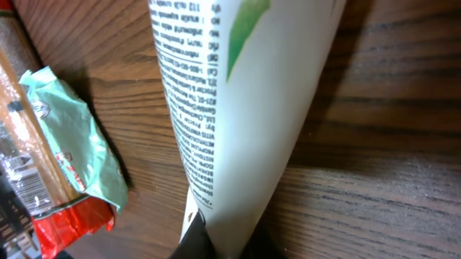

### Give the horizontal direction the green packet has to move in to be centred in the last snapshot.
right

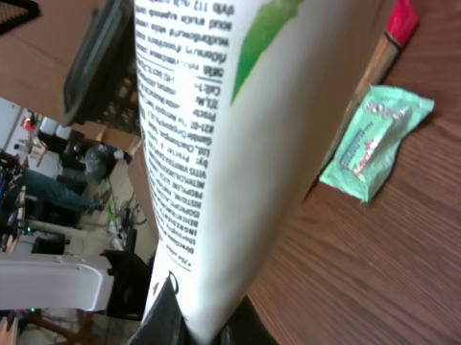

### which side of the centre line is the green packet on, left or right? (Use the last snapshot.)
right

